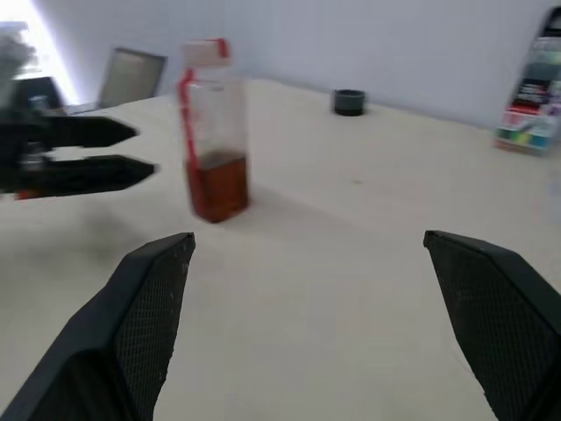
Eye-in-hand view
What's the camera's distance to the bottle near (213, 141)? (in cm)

32.6

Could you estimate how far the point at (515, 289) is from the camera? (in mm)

65

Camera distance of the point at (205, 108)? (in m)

0.310

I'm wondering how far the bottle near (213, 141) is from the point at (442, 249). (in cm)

26.5

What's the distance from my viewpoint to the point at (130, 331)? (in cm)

6.1

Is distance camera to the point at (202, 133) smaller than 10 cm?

No

